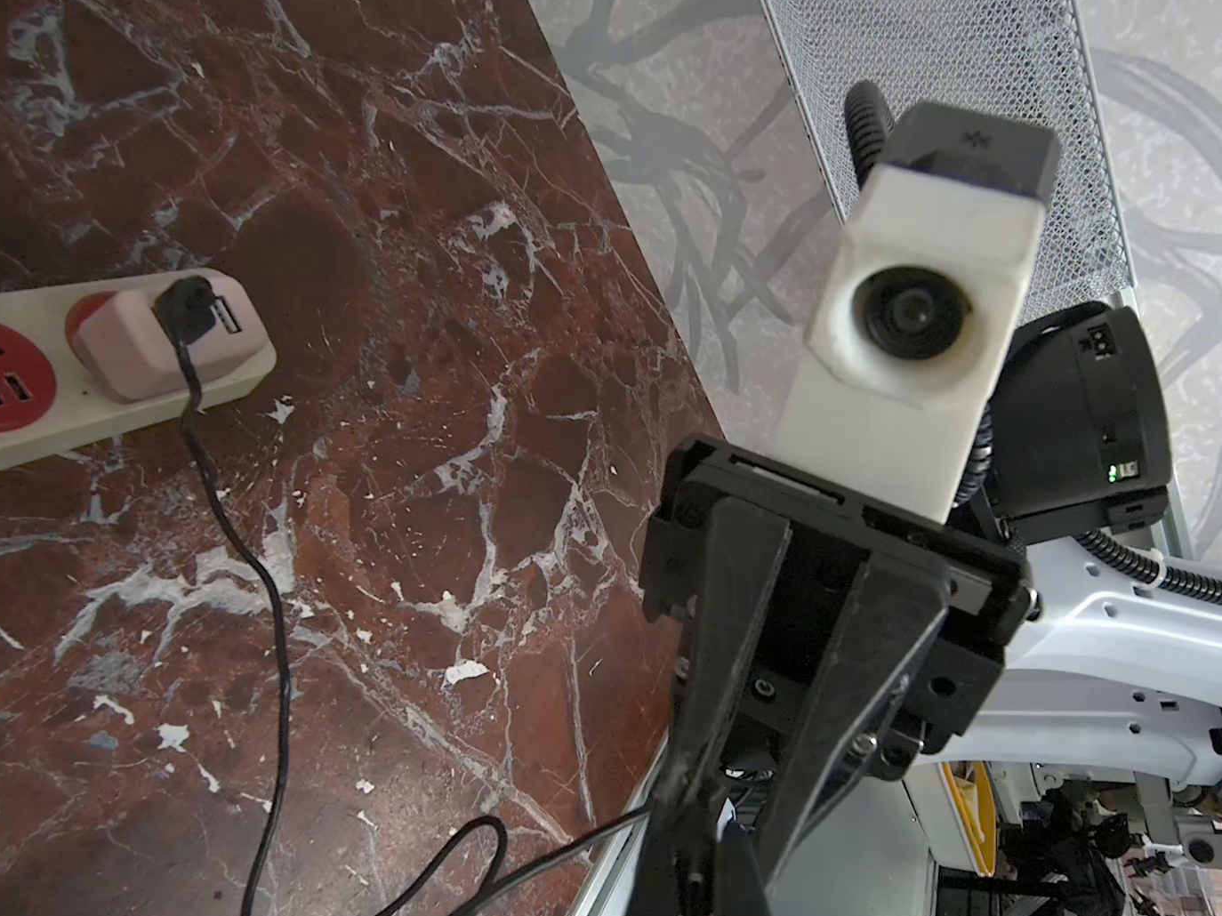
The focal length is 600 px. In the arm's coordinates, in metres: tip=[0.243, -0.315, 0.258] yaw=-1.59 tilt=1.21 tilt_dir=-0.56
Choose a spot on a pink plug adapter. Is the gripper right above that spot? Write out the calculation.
Pink plug adapter: at (116, 336)
Going straight down, the gripper lands at: (164, 848)
Offset right in the picture ≈ -0.077 m
Offset up in the picture ≈ 0.142 m
Picture right, in the arm's axes = (cos(yaw), sin(yaw)) = (cos(-1.59), sin(-1.59)) = (-0.019, -1.000)
Picture up, in the arm's axes = (-sin(yaw), cos(yaw)) = (1.000, -0.019)
Move = offset right · picture right + offset up · picture up = -0.077 · (-0.019, -1.000) + 0.142 · (1.000, -0.019) = (0.143, 0.074) m
New position = tip + move = (0.243, -0.315) + (0.143, 0.074) = (0.386, -0.241) m
Length of the move = √(0.143² + 0.074²) = 0.161 m
Lined up (within 0.02 m)? 0.161 ≥ 0.02, so no
